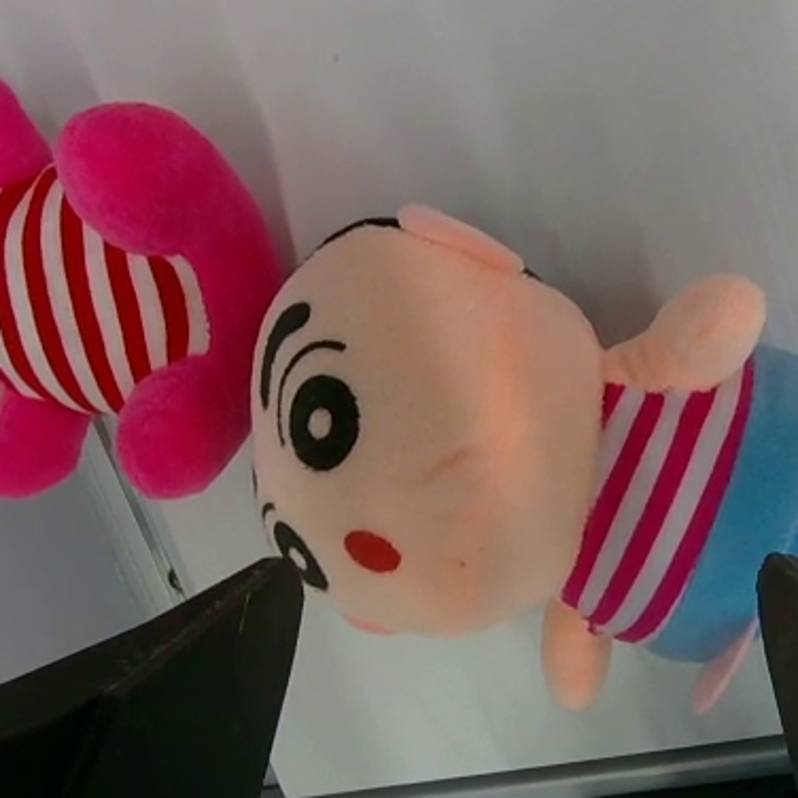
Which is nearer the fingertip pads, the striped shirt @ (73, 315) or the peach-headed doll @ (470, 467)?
peach-headed doll
